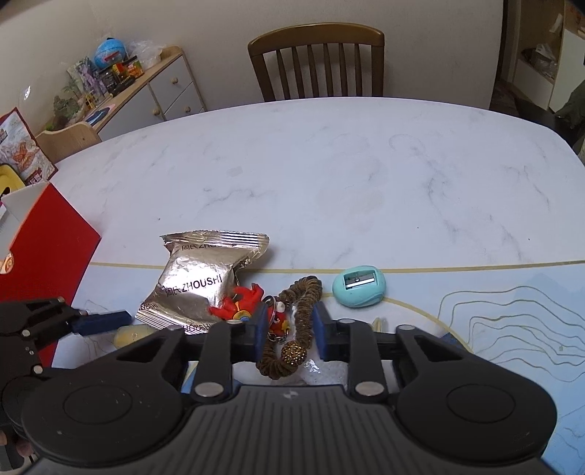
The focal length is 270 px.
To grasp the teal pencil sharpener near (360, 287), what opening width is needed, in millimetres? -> around 38 mm
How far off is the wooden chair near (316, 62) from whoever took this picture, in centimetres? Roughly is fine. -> around 78 cm
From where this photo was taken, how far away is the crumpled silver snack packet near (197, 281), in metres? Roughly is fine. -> around 0.19 m
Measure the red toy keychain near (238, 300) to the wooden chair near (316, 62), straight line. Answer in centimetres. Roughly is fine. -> around 90 cm
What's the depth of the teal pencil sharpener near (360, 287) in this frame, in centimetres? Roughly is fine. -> around 18 cm
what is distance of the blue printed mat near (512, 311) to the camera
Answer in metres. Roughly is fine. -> around 0.16 m
